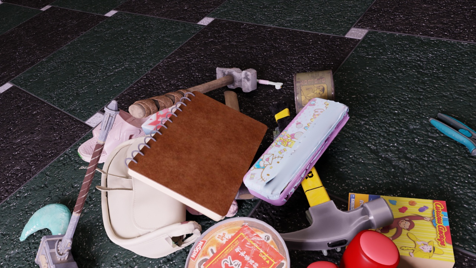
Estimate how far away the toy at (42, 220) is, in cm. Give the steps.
Opposite edges: (20, 240), (69, 210)
Real size ≈ 10.9 cm
Size in pixels = sqrt((69 - 20)^2 + (240 - 210)^2) = 57 px
Focal length ≈ 340 px
Depth = focal length * real size / size in pixels = 340 * 10.9 / 57 = 65.0 cm
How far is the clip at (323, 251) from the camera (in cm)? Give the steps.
Opposite edges: (305, 211), (339, 251)
Real size ≈ 7.9 cm
Size in pixels = sqrt((339 - 305)^2 + (251 - 211)^2) = 52 px
Depth = focal length * real size / size in pixels = 340 * 7.9 / 52 = 51.7 cm
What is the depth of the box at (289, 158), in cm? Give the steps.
Opposite edges: (335, 102), (258, 198)
Real size ≈ 19.7 cm
Size in pixels = sqrt((335 - 258)^2 + (198 - 102)^2) = 123 px
Depth = focal length * real size / size in pixels = 340 * 19.7 / 123 = 54.5 cm
